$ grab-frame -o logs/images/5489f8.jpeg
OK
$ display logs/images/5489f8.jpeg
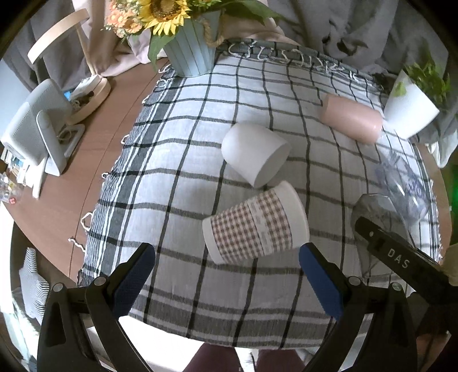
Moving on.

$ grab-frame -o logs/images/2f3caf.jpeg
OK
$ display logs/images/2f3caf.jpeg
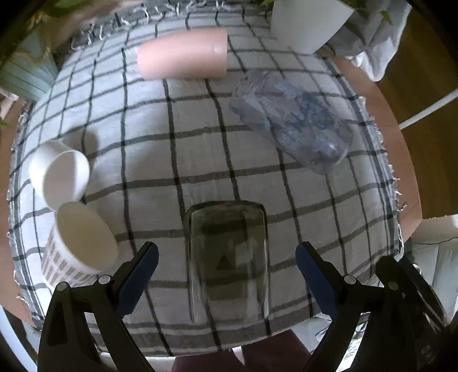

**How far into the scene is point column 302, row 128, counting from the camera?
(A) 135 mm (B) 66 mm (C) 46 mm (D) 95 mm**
A

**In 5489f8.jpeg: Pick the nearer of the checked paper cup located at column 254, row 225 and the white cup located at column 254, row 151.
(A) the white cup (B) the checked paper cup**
B

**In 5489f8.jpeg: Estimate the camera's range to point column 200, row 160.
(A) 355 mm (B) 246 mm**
B

